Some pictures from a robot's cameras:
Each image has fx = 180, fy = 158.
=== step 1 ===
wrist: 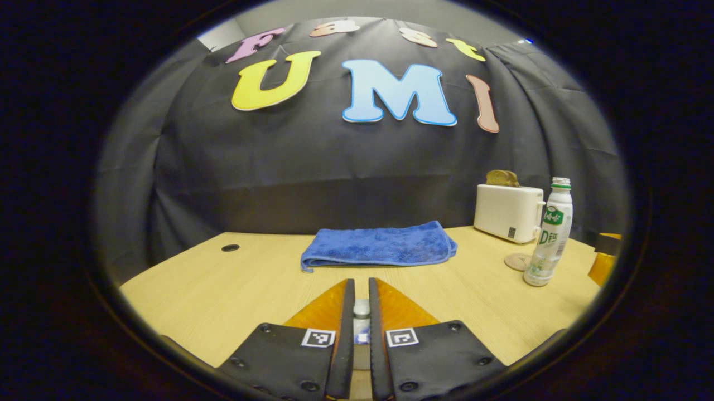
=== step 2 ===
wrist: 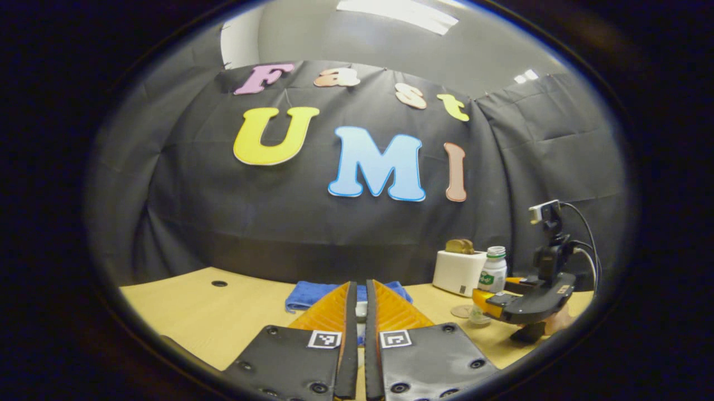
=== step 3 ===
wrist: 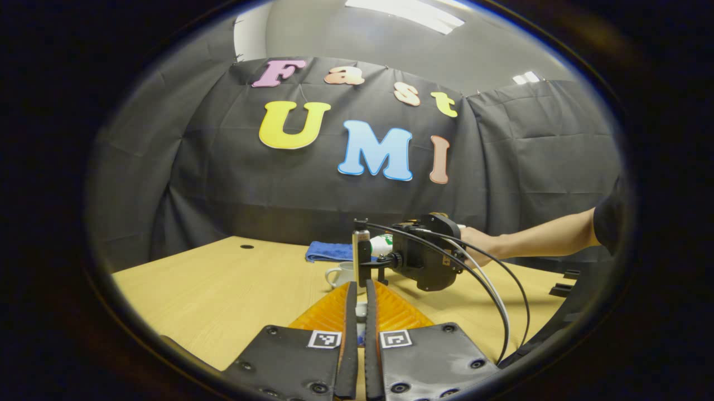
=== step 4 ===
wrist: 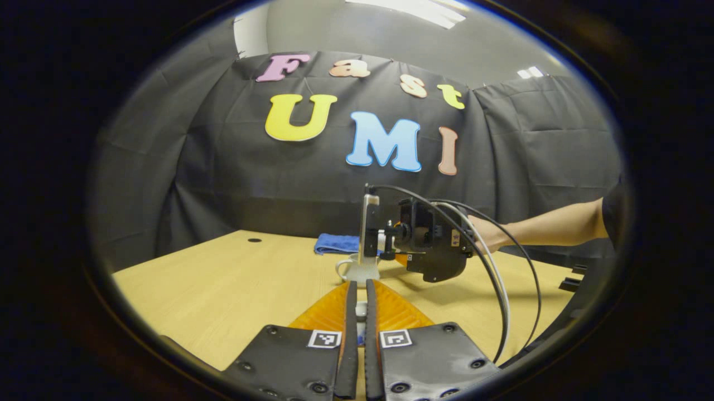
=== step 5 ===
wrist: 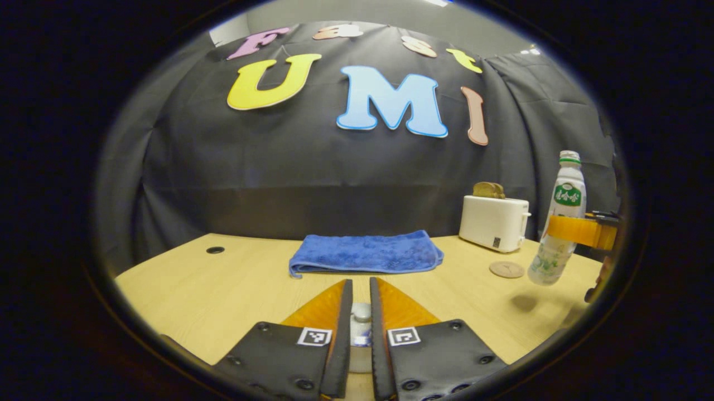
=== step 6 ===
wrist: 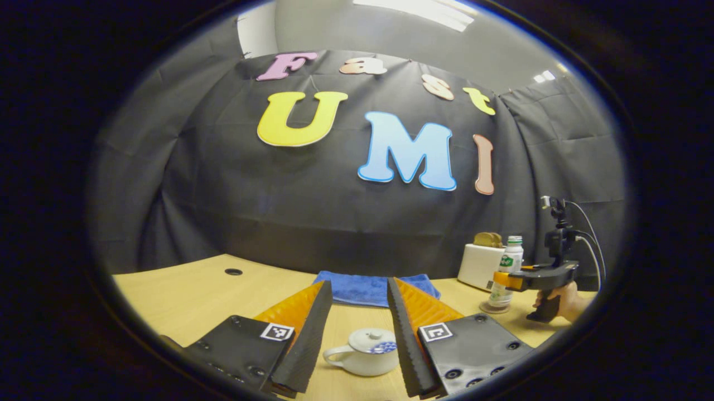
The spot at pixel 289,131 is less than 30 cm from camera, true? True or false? false
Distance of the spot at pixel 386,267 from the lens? 58.7 cm
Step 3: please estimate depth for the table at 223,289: 25.9 cm
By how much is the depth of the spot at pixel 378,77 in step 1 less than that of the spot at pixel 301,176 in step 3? 32.1 cm
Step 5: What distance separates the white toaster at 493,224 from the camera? 41.7 cm
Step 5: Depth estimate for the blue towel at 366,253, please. 39.2 cm
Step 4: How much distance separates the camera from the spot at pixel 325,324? 7.1 cm
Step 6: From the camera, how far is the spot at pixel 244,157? 56.7 cm
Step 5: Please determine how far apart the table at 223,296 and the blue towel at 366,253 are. 31.8 cm
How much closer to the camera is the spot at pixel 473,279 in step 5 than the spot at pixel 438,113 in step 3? 71.6 cm
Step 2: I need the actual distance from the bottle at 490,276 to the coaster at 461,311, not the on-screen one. 23.2 cm
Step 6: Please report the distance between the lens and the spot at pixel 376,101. 65.9 cm
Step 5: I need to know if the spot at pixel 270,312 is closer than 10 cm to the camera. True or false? false
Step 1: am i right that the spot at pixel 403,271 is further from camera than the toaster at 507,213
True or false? false
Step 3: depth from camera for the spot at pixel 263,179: 74.1 cm
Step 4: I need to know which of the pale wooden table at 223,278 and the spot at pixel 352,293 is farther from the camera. the pale wooden table at 223,278
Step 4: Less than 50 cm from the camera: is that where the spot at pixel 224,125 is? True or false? false
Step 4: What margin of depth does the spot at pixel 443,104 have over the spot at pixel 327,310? 85.0 cm
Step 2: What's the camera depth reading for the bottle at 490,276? 24.2 cm
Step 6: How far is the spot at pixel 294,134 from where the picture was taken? 59.6 cm
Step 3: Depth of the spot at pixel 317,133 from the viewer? 80.6 cm
